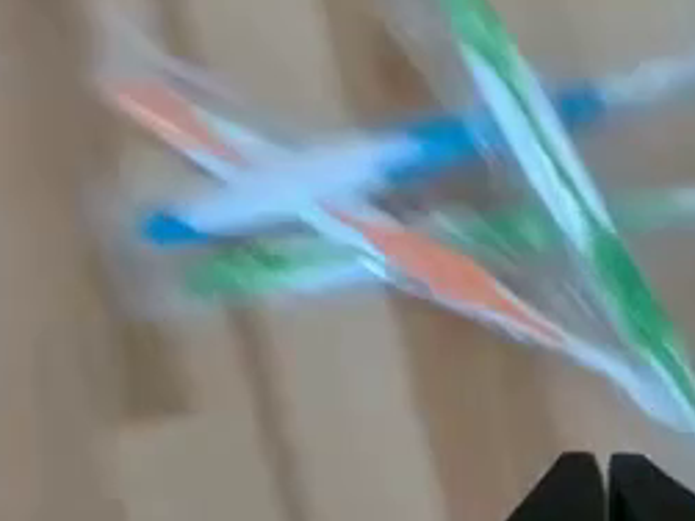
The point at (347,228) lies at roughly 0.240 m from the camera.
The estimated depth of the point at (455,203) from the camera is 0.241 m.
Measured from the camera, the point at (242,400) is 0.253 m away.
